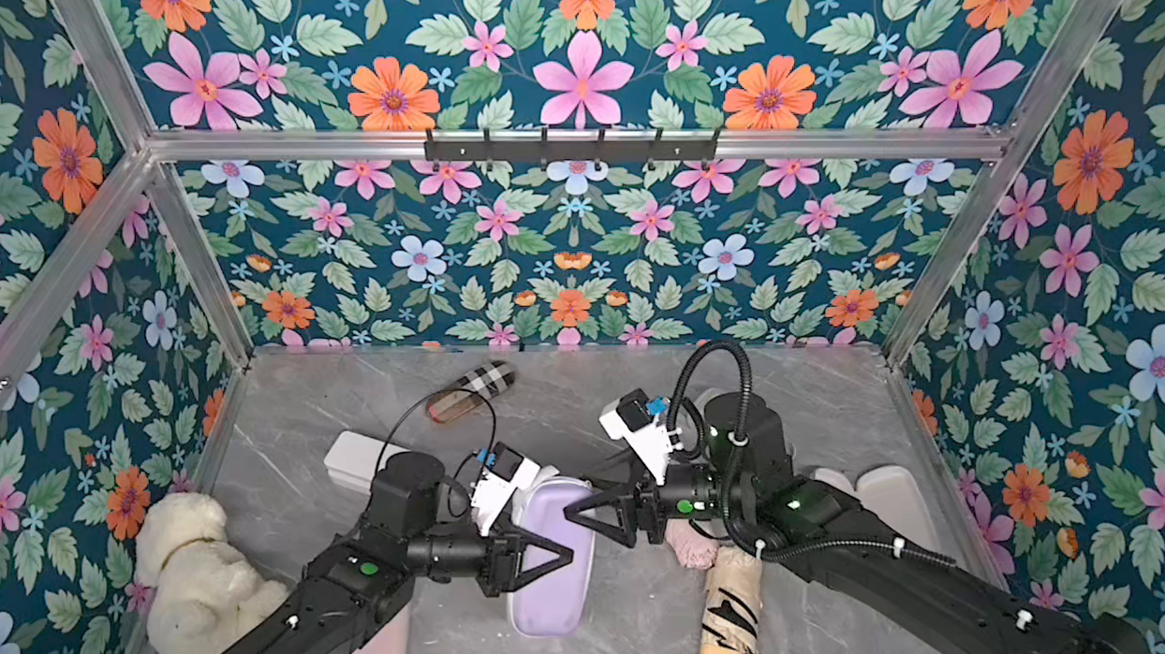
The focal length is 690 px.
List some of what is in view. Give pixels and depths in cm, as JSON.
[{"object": "cream plush teddy bear", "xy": [206, 599], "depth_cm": 82.7}, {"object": "metal hook rail", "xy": [485, 151], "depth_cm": 93.6}]
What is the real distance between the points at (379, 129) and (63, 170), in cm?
38.6
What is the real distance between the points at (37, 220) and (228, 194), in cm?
29.1
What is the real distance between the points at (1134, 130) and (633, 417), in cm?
68.1
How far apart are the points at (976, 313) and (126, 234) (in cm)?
125.2
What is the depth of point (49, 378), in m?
0.811
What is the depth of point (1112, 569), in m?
0.828
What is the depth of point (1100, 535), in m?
0.842
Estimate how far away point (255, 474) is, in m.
1.079
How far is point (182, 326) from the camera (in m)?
1.089
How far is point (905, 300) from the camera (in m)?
1.191
